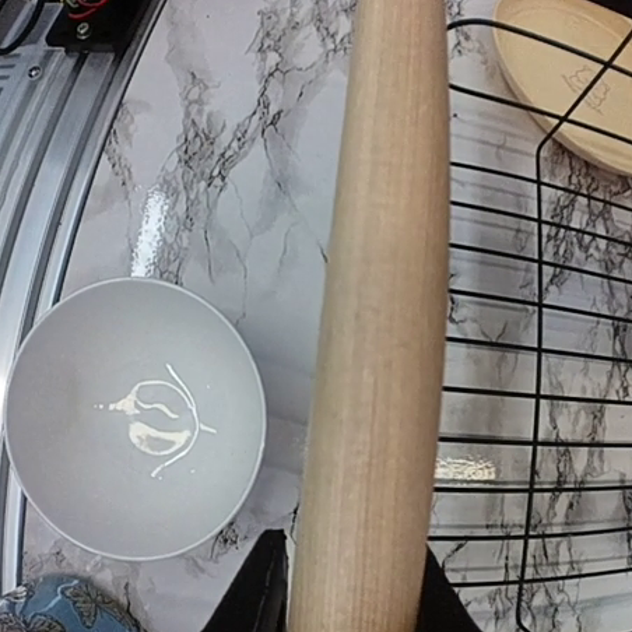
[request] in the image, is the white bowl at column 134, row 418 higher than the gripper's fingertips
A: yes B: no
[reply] A
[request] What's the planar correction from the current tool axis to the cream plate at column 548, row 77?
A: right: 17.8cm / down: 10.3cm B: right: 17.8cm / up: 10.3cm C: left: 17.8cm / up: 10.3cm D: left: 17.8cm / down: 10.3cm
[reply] B
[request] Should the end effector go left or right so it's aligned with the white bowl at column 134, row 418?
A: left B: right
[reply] A
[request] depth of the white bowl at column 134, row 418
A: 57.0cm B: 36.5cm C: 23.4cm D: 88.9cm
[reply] C
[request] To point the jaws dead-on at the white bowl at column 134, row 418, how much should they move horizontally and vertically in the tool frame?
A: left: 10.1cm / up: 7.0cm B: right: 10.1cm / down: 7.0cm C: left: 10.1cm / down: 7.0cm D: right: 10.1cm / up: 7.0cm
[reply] C
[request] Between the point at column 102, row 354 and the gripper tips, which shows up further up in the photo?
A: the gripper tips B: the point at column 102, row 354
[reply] B
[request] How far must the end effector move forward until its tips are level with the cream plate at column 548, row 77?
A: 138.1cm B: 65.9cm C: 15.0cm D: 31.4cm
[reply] D
